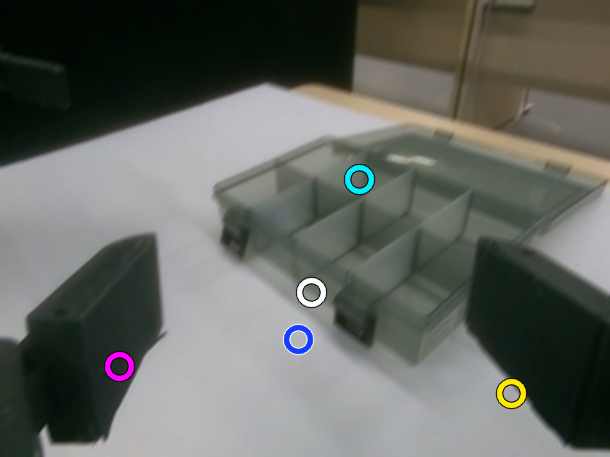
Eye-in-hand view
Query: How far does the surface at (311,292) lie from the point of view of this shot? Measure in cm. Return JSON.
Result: {"value_cm": 28.2}
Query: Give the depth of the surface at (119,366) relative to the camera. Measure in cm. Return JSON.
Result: {"value_cm": 6.1}
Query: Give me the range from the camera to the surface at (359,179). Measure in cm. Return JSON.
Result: {"value_cm": 36.9}
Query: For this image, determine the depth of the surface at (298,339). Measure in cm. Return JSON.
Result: {"value_cm": 25.1}
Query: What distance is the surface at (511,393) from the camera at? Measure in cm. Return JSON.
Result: {"value_cm": 22.1}
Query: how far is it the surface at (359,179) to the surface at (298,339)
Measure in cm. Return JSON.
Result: {"value_cm": 16.9}
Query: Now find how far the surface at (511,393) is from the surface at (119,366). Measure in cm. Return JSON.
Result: {"value_cm": 21.8}
